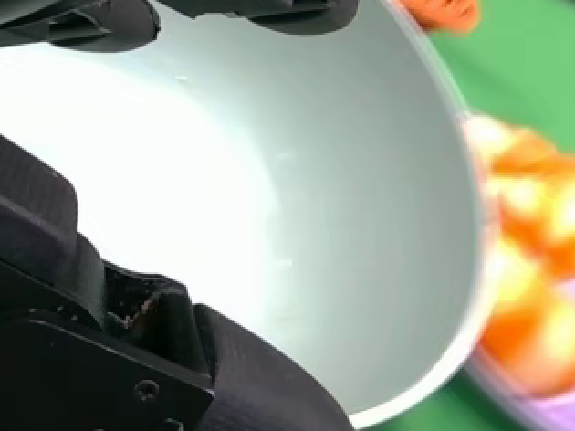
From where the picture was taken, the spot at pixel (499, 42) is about 578 millimetres away.
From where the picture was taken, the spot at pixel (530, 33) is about 627 millimetres away.
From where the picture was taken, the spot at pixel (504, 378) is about 325 millimetres away.
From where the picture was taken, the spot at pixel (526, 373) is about 326 millimetres away.
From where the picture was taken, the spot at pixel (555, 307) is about 324 millimetres away.
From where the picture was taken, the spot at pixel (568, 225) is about 353 millimetres away.
